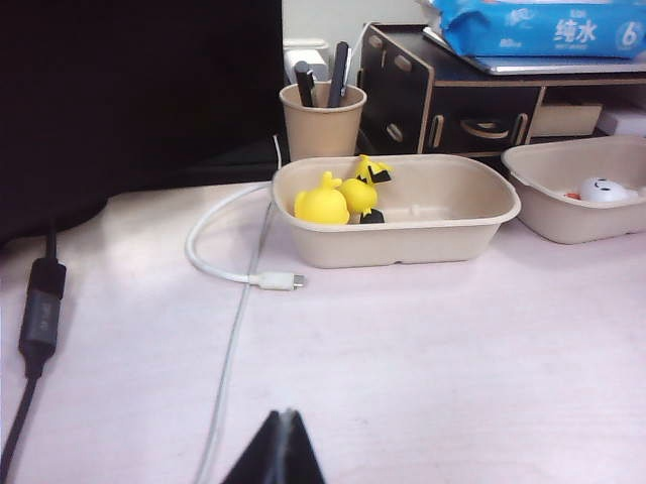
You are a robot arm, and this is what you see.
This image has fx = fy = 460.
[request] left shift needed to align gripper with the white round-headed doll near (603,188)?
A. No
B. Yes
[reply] A
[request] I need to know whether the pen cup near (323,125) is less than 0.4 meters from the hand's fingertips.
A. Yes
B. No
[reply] A
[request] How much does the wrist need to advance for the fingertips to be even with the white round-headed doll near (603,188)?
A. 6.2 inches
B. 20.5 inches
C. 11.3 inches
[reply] C
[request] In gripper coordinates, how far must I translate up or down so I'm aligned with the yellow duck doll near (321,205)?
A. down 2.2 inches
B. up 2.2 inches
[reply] A
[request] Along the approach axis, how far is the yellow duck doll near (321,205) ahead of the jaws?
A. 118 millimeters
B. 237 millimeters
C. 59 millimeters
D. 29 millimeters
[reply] B
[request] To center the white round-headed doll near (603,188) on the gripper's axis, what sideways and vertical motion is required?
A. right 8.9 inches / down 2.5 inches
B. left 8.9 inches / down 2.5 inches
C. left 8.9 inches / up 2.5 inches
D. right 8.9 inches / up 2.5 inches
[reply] A
